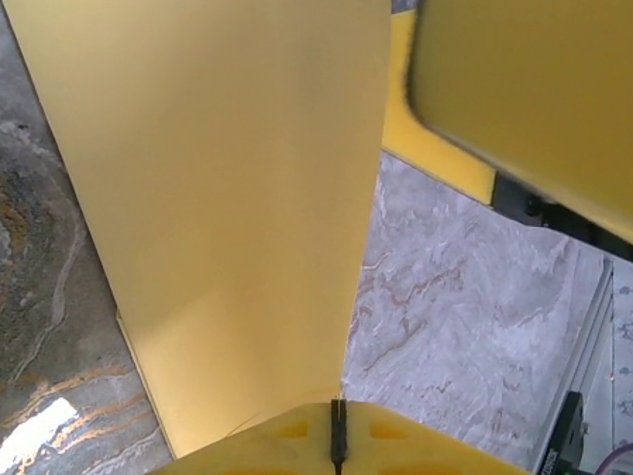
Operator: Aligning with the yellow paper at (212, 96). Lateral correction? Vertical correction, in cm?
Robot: Left 2.7 cm, up 4.6 cm
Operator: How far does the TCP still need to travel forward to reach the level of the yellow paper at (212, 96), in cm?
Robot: 5.0 cm
